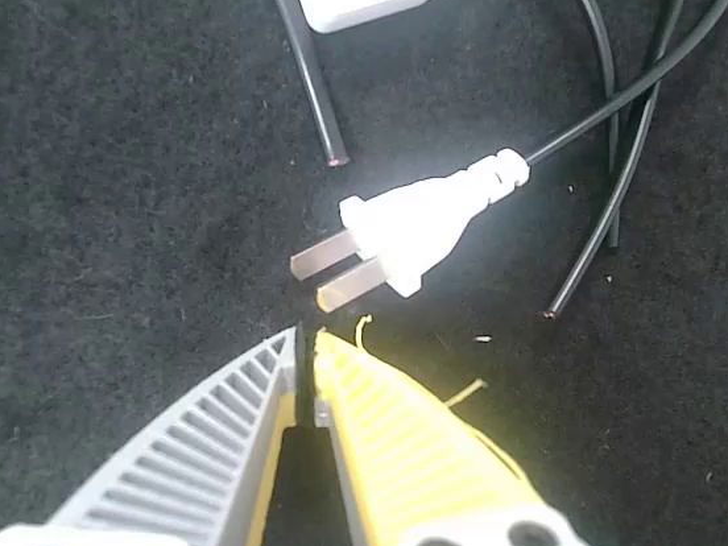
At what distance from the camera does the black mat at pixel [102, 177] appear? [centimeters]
It's roughly 13.8cm from the lens.
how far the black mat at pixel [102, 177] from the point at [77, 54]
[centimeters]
approx 2.9cm
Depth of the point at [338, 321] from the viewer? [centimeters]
It's 14.4cm away.
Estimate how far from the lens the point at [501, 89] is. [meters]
About 0.150m from the camera.
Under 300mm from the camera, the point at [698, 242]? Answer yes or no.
Yes.
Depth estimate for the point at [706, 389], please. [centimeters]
It's about 15.6cm away.
